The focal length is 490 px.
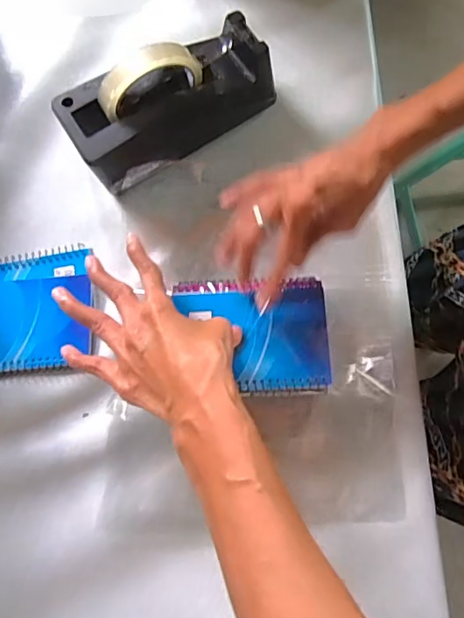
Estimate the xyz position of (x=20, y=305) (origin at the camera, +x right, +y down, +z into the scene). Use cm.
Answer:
(-19.3, -1.3, 47.9)

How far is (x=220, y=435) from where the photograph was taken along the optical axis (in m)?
0.312

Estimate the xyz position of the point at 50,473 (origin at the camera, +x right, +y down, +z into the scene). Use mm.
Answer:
(-152, 130, 476)

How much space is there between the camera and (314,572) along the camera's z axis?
0.276m

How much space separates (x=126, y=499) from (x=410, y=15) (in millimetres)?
1634

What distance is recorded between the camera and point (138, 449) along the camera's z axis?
18.61 inches

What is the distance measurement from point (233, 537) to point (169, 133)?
0.324 m

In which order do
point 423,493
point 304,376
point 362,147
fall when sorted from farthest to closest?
point 423,493
point 304,376
point 362,147

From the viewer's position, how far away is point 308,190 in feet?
1.103

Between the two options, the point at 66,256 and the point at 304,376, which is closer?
the point at 304,376

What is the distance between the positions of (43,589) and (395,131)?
0.449m

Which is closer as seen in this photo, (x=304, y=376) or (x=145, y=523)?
(x=304, y=376)

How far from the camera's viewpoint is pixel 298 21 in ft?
1.661

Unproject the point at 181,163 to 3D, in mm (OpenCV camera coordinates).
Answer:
(-49, -153, 480)

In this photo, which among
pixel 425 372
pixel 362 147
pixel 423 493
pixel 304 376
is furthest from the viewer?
pixel 425 372

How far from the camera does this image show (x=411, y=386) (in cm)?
47.7

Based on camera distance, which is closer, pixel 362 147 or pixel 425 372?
pixel 362 147

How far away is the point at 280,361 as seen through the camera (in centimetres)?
41.9

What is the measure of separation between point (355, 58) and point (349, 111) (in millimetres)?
68

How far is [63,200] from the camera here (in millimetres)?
496

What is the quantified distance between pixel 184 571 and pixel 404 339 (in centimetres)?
27.4

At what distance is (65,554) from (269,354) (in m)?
0.230

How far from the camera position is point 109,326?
395 millimetres
